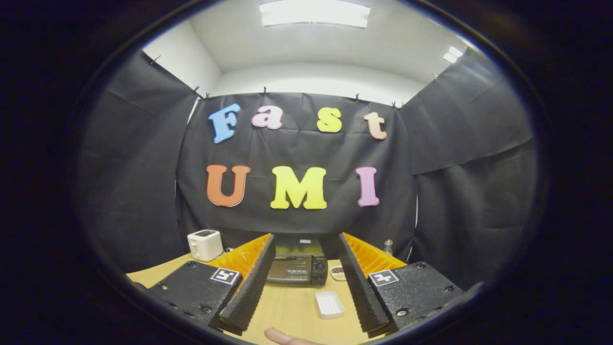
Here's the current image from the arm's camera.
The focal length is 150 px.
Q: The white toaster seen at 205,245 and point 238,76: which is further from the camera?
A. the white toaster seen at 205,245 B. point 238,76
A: B
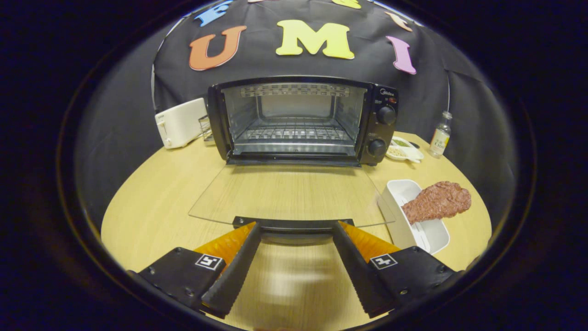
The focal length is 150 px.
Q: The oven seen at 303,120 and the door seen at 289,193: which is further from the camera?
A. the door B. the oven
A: B
